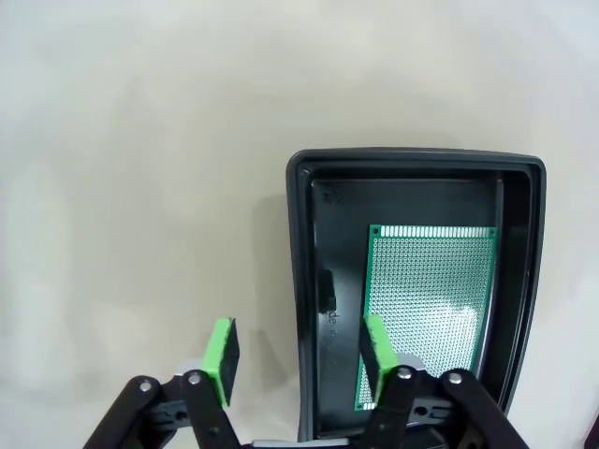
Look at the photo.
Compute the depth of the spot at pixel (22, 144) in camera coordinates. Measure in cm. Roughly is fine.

16

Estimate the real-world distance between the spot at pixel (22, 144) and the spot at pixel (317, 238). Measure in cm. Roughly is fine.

20

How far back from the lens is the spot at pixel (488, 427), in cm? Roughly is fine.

7

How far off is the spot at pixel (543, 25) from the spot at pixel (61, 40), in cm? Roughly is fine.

32

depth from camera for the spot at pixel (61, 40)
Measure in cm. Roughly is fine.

15

